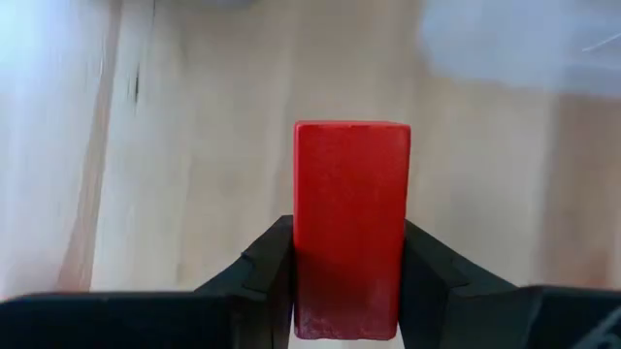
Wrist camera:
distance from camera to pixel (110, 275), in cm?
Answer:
16.4 centimeters
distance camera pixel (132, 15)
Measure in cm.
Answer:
16.0 centimeters
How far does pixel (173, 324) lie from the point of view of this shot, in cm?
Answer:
3.6 centimeters
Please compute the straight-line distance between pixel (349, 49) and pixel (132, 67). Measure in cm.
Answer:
11.2 centimeters
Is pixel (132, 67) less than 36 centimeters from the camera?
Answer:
yes
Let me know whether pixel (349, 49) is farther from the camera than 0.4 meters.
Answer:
no
